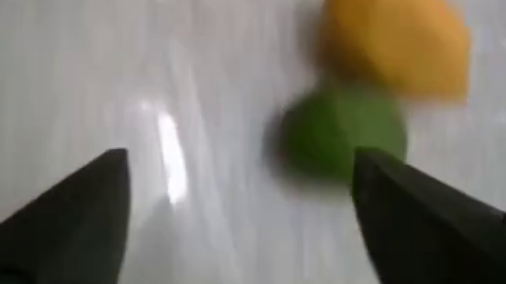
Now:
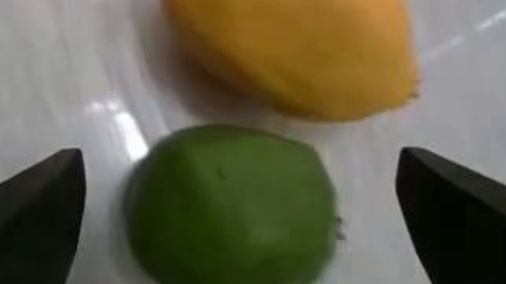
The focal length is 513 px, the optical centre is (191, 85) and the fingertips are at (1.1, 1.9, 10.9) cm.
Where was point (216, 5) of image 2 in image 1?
[362, 24]
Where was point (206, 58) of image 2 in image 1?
[347, 51]
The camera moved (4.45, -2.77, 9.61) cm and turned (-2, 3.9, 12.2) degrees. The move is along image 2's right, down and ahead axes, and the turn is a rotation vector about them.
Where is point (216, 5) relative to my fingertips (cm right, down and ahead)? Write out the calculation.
Same point in image 1: (362, 24)
Lens distortion: small
Without the rotation = (362, 24) rotated by (2, -3.9, -12.2) degrees = (307, -23)
Disparity in x = 307 - 216 = 91 px
Pixels from centre = 307 - 191 = 116 px
Depth = (focal length · move right - pixels from centre · move ahead) / disparity = (513 · 4.45 - 116 · 9.61) / 91 = (2282.85 - 1114.76) / 91 = 1168.09 / 91 = 12.8 cm
Right of the camera = (x - centre x) · depth / focal length = (216 - 191) · 12.8 / 513 = 0.6 cm
Down from the camera = (y - centre y) · depth / focal length = (5 - 85) · 12.8 / 513 = -2.0 cm
From the fingertips = (right, down, depth) - fingertips = (0.6, -2.0, 12.8) - (1.1, 1.9, 10.9) = (-0.5, -3.9, 1.9) cm
Between the fingers? no
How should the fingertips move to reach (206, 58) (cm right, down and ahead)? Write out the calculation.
Same point in image 1: (347, 51)
Lens distortion: small
Without the rotation = (347, 51) rotated by (2, -3.9, -12.2) degrees = (298, 6)
Disparity in x = 298 - 206 = 92 px
Pixels from centre = 298 - 191 = 107 px
Depth = (focal length · move right - pixels from centre · move ahead) / disparity = (513 · 4.45 - 107 · 9.61) / 92 = (2282.85 - 1028.27) / 92 = 1254.58 / 92 = 13.6 cm
Right of the camera = (x - centre x) · depth / focal length = (206 - 191) · 13.6 / 513 = 0.4 cm
Down from the camera = (y - centre y) · depth / focal length = (58 - 85) · 13.6 / 513 = -0.7 cm
From the fingertips = (right, down, depth) - fingertips = (0.4, -0.7, 13.6) - (1.1, 1.9, 10.9) = (-0.7, -2.6, 2.7) cm
Between the fingers? no
